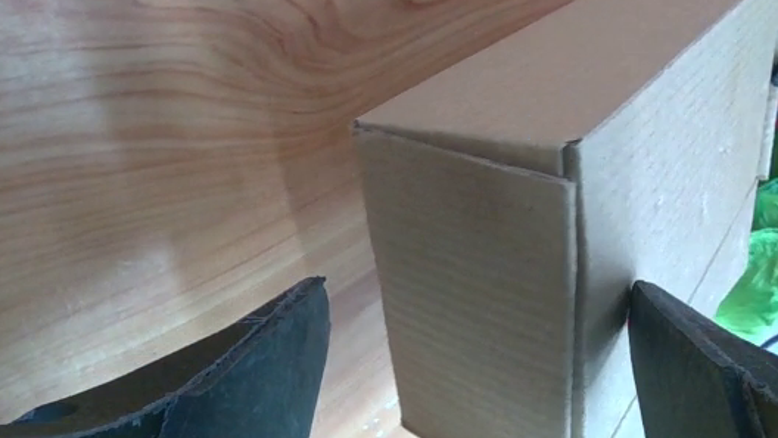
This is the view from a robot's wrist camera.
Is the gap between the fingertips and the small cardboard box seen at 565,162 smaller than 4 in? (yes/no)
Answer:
Yes
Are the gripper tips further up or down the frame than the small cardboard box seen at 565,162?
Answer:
Down
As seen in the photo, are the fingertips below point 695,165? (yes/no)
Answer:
Yes
